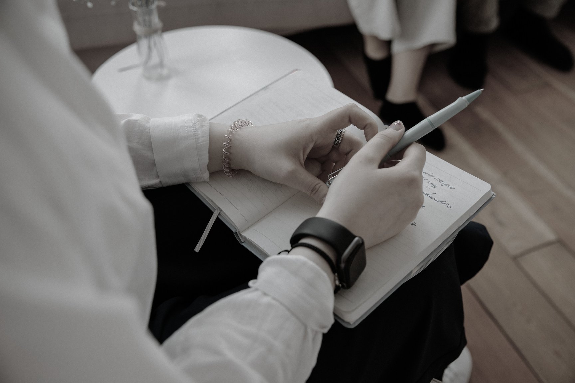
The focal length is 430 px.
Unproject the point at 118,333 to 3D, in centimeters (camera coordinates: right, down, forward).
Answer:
(-11, 9, 28)

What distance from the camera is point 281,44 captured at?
109 cm

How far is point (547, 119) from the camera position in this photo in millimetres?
1449

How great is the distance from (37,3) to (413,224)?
441 millimetres

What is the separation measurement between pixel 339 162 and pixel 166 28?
1.09 m

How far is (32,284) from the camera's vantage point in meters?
0.26

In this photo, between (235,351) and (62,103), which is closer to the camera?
(62,103)

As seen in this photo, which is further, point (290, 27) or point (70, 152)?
point (290, 27)

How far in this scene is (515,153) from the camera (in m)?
1.35

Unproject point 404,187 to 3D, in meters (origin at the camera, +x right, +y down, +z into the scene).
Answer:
(0.13, 0.00, 0.49)

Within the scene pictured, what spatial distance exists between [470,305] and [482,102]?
804 mm

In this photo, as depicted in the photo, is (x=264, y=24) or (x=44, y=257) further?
(x=264, y=24)

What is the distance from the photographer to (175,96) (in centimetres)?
97

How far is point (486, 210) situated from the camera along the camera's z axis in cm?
121

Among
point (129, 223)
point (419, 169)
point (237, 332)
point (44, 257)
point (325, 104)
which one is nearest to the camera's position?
point (44, 257)

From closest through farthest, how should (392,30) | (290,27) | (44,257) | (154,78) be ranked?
(44,257)
(154,78)
(392,30)
(290,27)

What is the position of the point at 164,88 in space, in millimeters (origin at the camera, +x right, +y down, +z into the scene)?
(-280, -235, 991)

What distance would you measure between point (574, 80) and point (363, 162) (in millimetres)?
1489

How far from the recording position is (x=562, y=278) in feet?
3.50

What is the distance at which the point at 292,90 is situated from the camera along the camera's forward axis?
71cm

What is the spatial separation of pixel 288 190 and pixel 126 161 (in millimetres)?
275

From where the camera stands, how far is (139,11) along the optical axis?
0.92m

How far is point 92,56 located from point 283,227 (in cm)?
128
